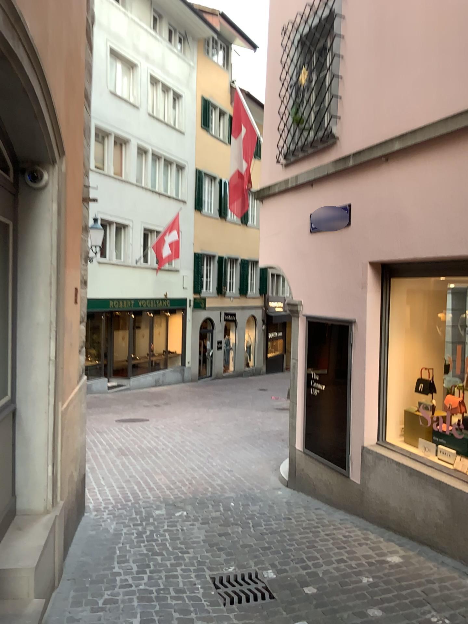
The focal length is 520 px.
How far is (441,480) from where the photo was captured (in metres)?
4.09

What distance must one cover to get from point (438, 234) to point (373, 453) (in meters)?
2.06

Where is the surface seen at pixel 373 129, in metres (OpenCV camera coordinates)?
(1.27, -1.67, 4.81)

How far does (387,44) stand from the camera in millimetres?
4641

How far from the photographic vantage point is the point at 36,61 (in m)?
2.73

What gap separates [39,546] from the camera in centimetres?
302

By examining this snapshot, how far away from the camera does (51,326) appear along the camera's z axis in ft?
11.5

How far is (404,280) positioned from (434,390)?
99 centimetres

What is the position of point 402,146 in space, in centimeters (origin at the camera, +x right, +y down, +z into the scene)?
(141, -138, 439)

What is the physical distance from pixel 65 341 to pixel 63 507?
1.16m

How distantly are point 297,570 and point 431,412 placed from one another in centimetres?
175

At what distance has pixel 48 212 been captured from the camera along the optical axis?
3430mm

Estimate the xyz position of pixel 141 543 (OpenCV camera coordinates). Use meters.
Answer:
(-0.77, 1.93, 4.31)

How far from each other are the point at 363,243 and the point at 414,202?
2.44ft

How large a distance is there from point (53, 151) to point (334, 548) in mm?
3626

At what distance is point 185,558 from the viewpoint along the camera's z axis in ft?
13.3

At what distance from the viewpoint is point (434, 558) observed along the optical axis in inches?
156

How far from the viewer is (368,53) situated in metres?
4.93
